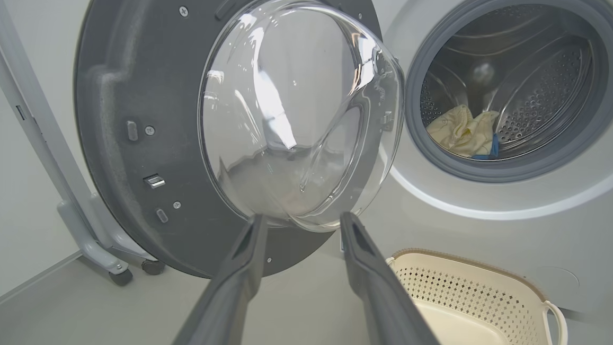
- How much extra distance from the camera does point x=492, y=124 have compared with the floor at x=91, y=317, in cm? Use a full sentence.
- The distance from the camera to point x=492, y=124 exceeds that to the floor at x=91, y=317 by 12.4 cm.
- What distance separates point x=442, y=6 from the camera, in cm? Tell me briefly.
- The camera is separated from point x=442, y=6 by 44.9 cm.
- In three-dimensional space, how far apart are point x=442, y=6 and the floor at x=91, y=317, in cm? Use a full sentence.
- The real-world distance between point x=442, y=6 and the floor at x=91, y=317 is approximately 87.1 cm.
